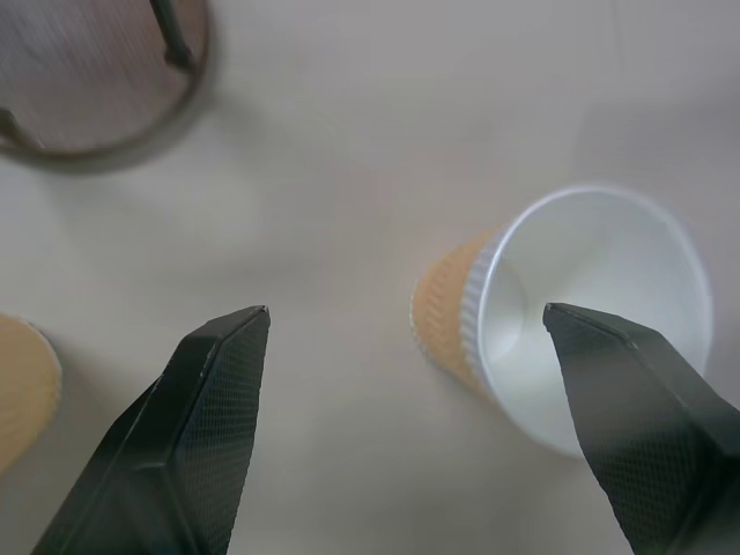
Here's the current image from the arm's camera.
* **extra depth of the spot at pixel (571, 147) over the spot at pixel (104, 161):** 5.5 centimetres
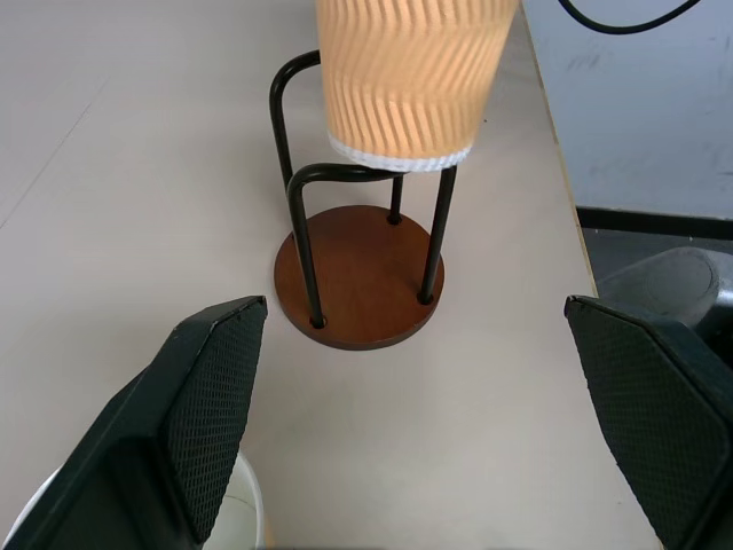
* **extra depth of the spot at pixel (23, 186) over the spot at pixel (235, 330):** 24.6 centimetres
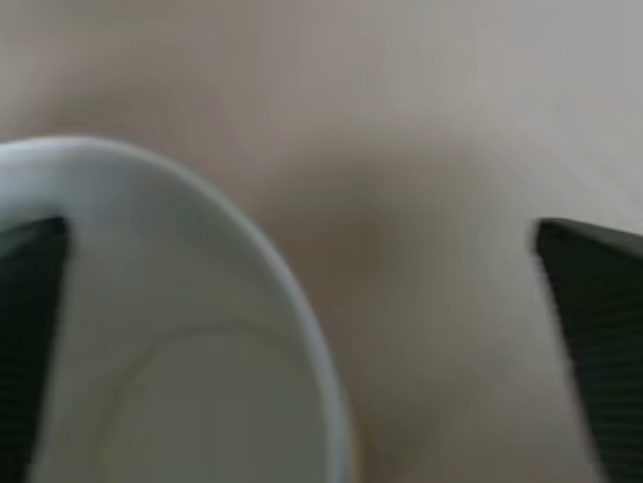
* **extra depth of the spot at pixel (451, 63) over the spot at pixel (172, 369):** 2.8 centimetres
